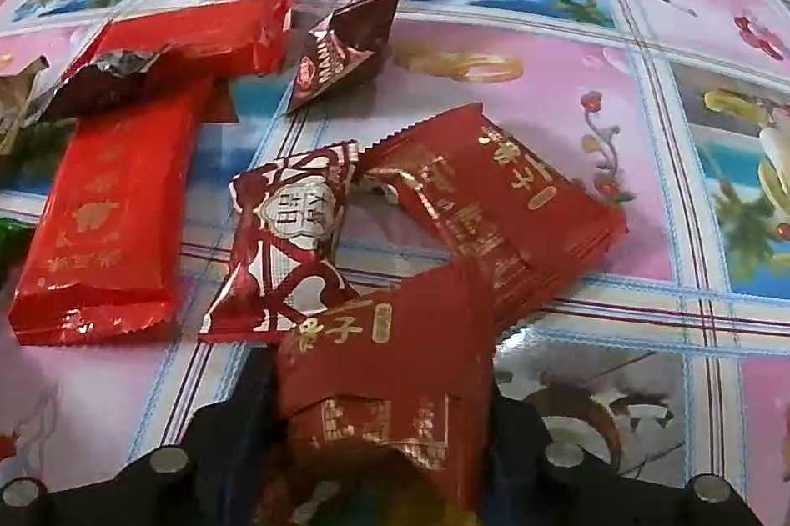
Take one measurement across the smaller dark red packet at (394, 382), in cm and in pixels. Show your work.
True span ~ 4.2 cm
Edge pixels: (278, 380), (492, 385)
Span in the image = sqrt((492 - 278)**2 + (385 - 380)**2) = 214 px
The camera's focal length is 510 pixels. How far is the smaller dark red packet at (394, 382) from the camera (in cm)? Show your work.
Depth = focal length * true span / span in the image = 510 * 4.2 / 214 = 10.0 cm
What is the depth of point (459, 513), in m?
0.104
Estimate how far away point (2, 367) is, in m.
0.132
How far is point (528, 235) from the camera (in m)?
0.135
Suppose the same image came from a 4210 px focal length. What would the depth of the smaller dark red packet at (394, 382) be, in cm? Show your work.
Depth = focal length * true span / span in the image = 4210 * 4.2 / 214 = 82.6 cm
